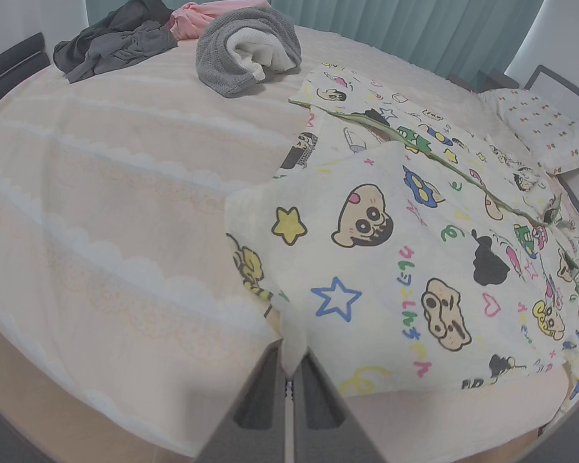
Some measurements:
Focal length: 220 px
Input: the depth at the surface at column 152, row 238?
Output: 11.1 centimetres from the camera.
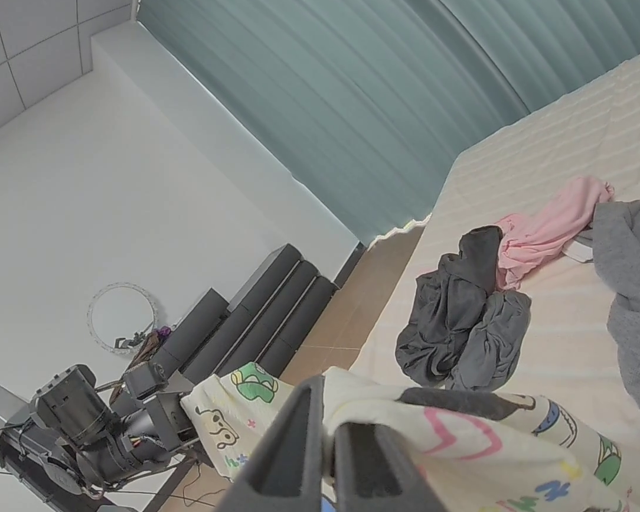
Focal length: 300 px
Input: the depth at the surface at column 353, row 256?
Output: 258.9 centimetres from the camera.
